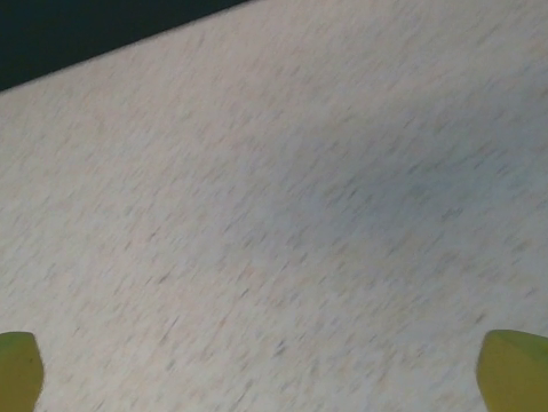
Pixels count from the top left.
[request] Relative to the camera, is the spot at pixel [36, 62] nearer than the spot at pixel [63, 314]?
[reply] no
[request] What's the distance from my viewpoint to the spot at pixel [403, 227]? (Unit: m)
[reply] 0.286 m
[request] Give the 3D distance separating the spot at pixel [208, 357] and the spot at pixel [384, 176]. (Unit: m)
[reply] 0.165 m
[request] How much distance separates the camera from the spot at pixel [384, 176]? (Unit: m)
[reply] 0.307 m
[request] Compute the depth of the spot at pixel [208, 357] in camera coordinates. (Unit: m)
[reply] 0.283 m
